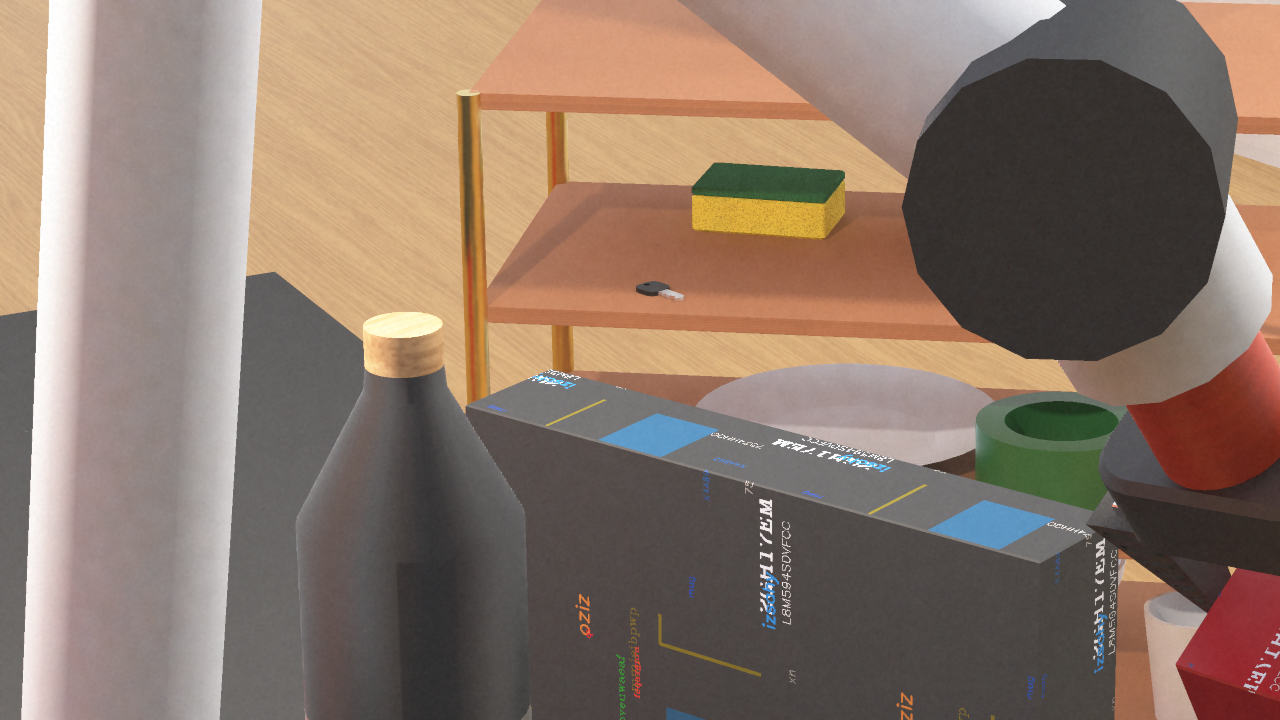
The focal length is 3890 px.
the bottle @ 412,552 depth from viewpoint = 1.45m
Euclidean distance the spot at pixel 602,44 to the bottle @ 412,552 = 1.18m
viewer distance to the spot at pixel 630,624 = 1.69m
